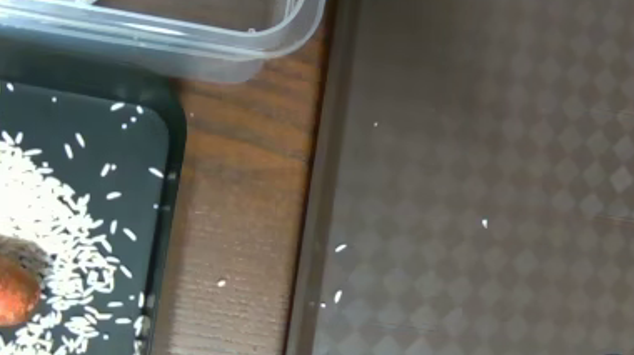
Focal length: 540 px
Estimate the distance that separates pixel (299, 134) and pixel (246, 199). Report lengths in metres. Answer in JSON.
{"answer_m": 0.041}
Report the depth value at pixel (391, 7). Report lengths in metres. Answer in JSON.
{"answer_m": 0.280}
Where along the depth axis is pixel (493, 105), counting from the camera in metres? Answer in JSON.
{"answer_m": 0.287}
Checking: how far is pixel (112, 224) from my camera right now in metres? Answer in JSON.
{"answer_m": 0.251}
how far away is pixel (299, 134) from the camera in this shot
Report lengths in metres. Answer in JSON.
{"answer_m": 0.270}
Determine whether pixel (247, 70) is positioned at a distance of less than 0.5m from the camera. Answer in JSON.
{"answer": true}
